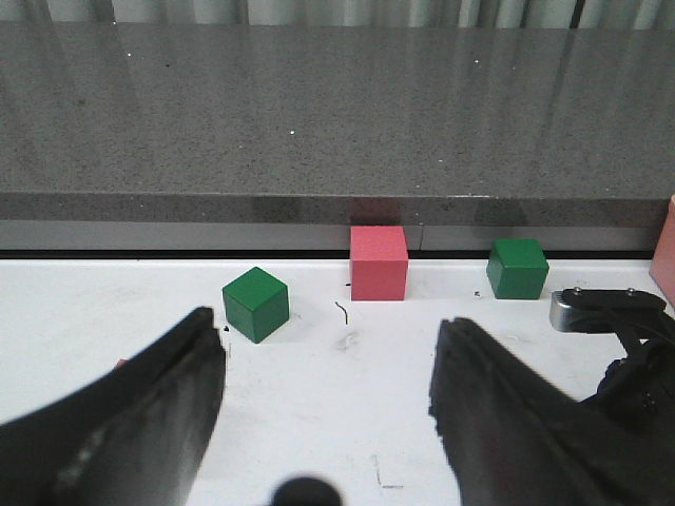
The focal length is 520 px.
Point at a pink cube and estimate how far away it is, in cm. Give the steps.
Location: (378, 257)
Edge pixels: (379, 226), (379, 299)
Size in pixels = 299 - 226 = 73 px
Real size ≈ 8.2 cm
Distance from the camera = focal length * real size / size in pixels = 520 * 8.2 / 73 = 58.4 cm
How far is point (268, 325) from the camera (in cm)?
52.4
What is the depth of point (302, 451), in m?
0.434
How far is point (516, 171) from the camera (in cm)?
61.4
